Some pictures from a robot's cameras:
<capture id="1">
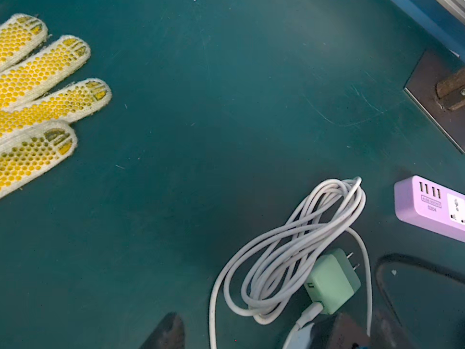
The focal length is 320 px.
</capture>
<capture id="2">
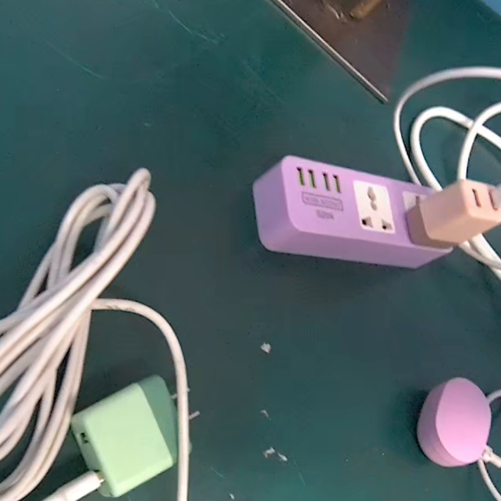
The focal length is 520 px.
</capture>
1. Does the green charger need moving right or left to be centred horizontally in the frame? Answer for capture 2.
Right.
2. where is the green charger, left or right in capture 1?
Right.
